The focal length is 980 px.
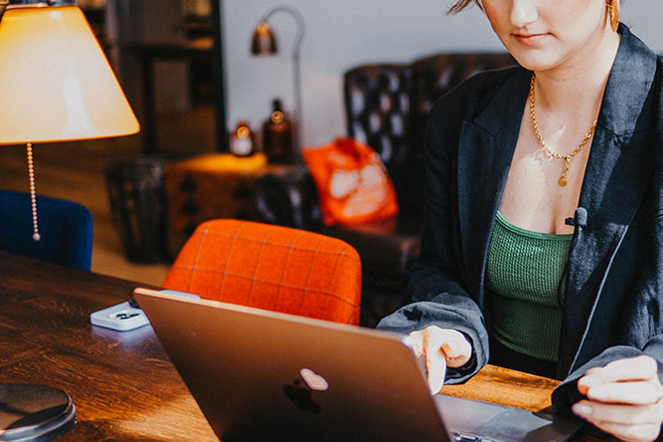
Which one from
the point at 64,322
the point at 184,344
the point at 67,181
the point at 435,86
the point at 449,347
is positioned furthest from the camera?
the point at 67,181

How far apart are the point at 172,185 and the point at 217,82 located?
86 centimetres

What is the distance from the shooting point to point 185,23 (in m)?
8.58

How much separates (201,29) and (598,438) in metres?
7.46

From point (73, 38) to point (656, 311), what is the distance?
0.86 metres

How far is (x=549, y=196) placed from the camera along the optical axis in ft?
4.96

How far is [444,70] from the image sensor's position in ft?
13.2

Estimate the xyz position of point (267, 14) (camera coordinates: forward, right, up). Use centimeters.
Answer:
(479, -31, 101)

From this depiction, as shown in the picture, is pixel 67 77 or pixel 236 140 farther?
pixel 236 140

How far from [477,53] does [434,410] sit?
10.9 ft

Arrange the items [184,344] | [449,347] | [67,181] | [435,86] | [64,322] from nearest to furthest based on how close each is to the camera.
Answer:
[184,344] < [449,347] < [64,322] < [435,86] < [67,181]

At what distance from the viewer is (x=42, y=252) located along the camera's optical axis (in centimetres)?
218

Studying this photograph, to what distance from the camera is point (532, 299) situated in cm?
153

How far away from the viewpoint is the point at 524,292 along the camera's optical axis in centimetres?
153

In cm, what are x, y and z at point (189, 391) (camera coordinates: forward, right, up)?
(125, -18, -22)

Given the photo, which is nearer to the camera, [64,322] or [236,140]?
[64,322]

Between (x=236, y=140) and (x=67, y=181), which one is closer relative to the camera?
(x=236, y=140)

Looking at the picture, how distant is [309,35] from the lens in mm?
4752

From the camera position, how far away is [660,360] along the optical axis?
3.82 feet

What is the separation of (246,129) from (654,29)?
185 cm

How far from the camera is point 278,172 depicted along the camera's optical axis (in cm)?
408

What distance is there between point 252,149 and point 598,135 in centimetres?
330

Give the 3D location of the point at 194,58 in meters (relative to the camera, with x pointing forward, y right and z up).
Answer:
(7.29, -1.02, 1.21)
